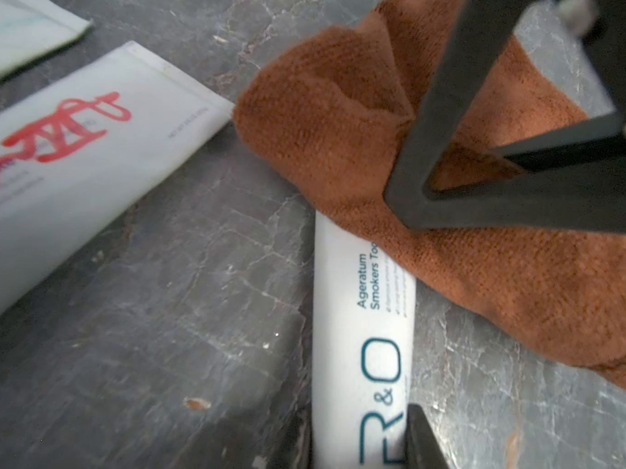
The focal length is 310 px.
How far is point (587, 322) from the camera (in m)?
0.09
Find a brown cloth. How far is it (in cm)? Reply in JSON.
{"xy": [580, 293], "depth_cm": 8.8}
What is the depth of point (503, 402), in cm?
12.1
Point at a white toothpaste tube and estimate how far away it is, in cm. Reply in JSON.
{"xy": [363, 289], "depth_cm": 9.7}
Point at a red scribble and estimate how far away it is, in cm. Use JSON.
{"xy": [56, 127], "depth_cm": 10.2}
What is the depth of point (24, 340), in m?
0.08
